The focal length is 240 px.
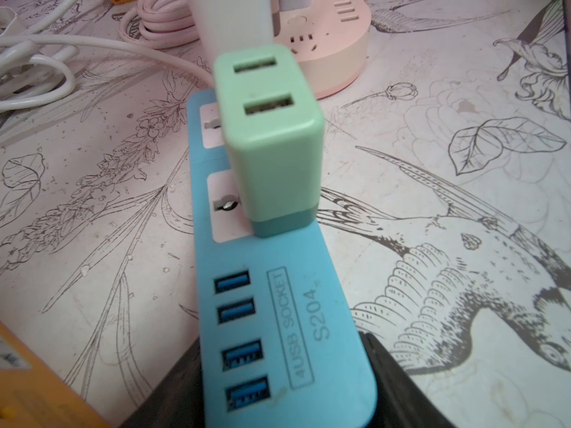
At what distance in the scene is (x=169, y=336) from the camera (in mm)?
108

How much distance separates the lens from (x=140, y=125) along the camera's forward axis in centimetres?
18.0

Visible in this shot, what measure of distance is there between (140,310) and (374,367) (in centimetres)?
10.4

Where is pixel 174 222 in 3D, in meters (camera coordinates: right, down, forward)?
(-0.063, 0.004, 0.137)

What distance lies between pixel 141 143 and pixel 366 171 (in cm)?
15.4

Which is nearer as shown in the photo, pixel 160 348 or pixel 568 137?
pixel 160 348

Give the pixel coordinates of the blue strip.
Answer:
[282, 255]

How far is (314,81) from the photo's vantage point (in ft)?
0.531

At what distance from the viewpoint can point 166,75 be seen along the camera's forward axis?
209 millimetres

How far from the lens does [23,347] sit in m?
0.109

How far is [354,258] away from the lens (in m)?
0.116

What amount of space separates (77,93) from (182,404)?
25.6cm

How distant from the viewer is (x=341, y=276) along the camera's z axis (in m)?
0.113

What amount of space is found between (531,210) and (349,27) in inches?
5.89

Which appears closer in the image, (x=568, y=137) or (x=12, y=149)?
(x=568, y=137)

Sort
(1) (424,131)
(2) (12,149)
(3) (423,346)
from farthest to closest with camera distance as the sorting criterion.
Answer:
1. (2) (12,149)
2. (1) (424,131)
3. (3) (423,346)

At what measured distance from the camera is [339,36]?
0.159m

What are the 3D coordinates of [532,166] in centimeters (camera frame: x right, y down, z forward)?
(13.6, -2.5, 13.0)
